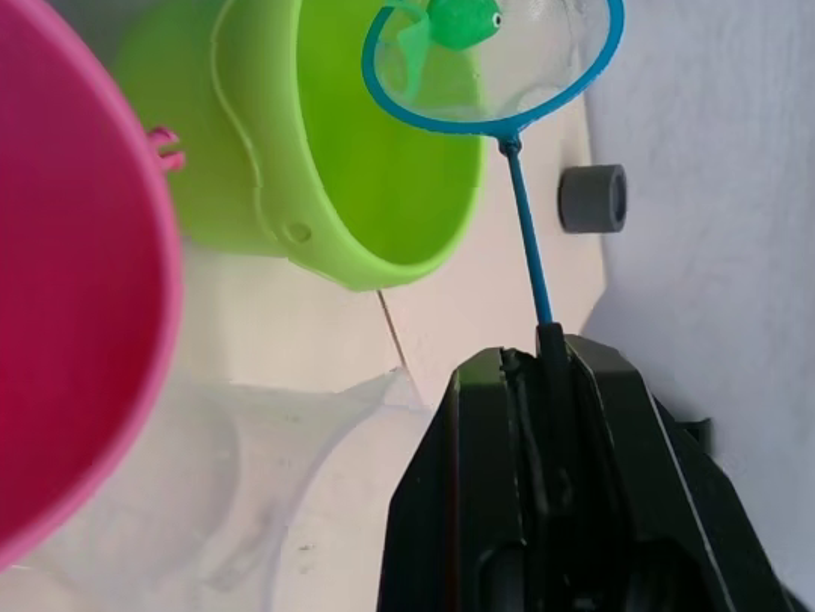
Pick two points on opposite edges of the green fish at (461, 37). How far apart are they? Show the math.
Physical size ≈ 2.8 cm
Endpoints: (400, 49), (498, 30)
Apparent size = √((498 - 400)² + (49 - 30)²) = 100 px
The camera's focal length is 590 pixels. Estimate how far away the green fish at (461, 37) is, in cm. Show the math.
Distance from the camera = focal length × physical size / apparent size = 590 × 2.8 / 100 = 16.5 cm
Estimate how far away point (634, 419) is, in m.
0.067
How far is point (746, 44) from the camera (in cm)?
54.9
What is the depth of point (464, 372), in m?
0.078
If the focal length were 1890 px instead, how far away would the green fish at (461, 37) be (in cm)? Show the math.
Distance from the camera = focal length × physical size / apparent size = 1890 × 2.8 / 100 = 52.9 cm
